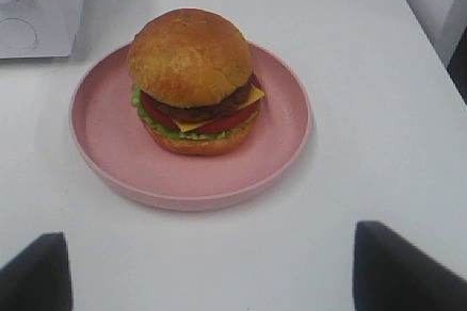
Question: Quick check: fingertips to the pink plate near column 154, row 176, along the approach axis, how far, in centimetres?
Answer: 29.1 cm along the approach axis.

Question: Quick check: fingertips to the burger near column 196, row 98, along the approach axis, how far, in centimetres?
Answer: 28.9 cm along the approach axis.

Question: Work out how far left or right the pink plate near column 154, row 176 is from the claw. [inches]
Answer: Maybe 1.4 in to the left.

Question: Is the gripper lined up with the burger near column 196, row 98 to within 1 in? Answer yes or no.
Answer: no

